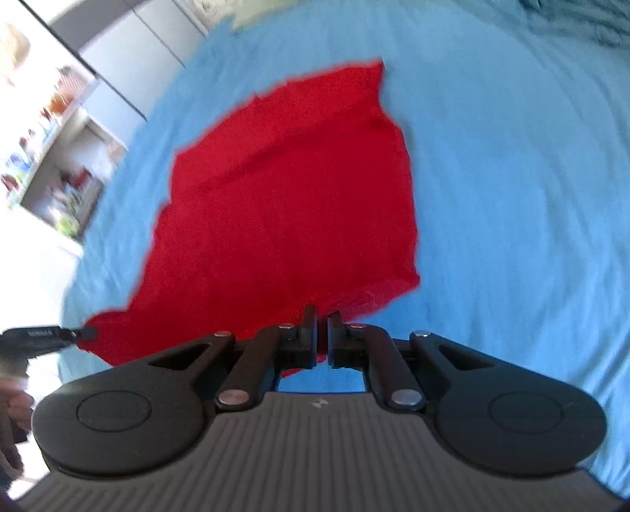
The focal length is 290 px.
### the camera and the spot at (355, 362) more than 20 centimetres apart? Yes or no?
No

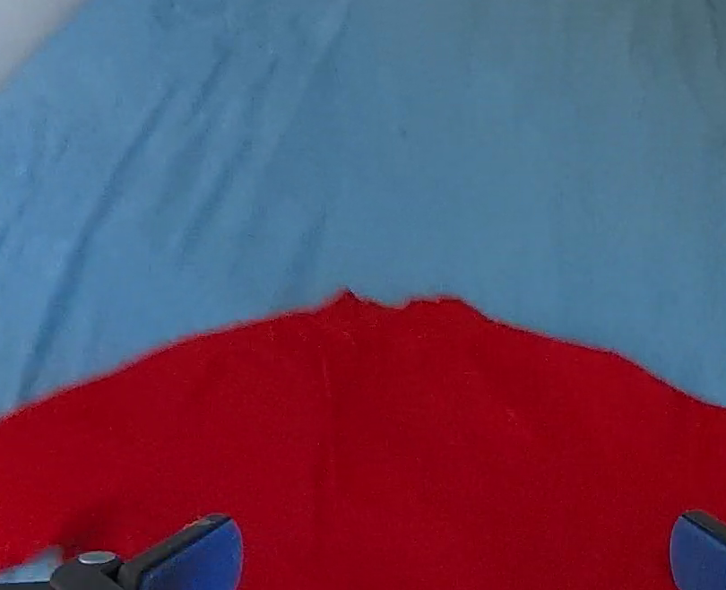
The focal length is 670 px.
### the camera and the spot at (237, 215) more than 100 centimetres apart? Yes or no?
No

